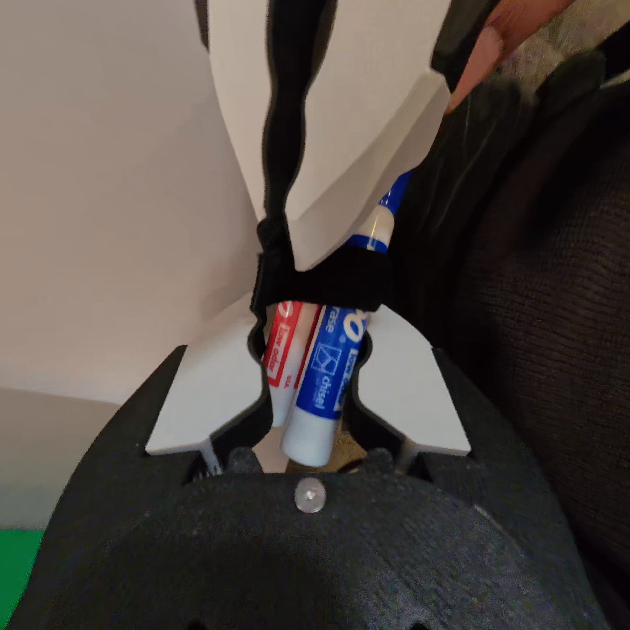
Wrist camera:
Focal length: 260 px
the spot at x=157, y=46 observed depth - 13.1 cm
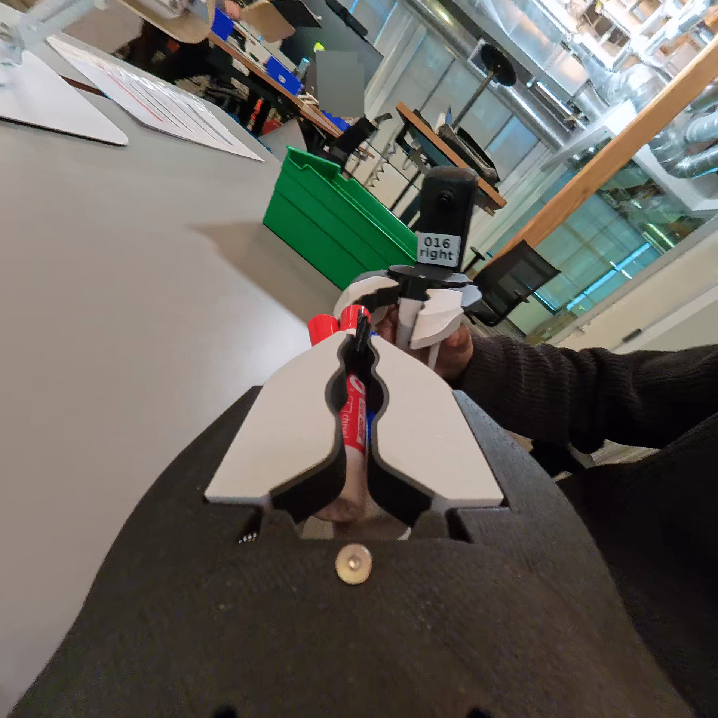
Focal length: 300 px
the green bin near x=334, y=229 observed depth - 40.1 cm
